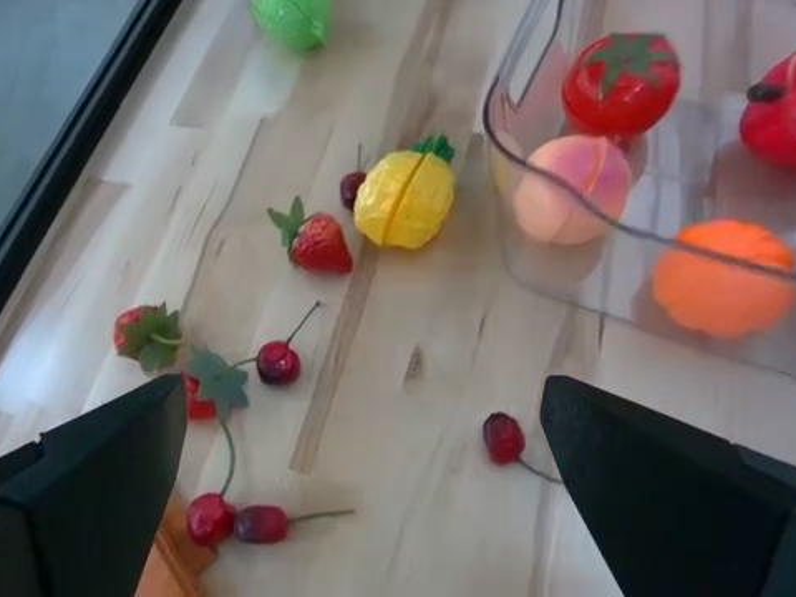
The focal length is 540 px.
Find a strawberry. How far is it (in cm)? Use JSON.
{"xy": [310, 234], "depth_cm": 29.4}
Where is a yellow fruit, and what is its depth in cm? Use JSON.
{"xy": [403, 204], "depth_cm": 27.2}
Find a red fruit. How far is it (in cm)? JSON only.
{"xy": [211, 513], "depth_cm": 25.1}
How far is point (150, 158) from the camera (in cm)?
38.9
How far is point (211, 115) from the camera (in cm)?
39.4
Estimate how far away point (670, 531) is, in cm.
7.4
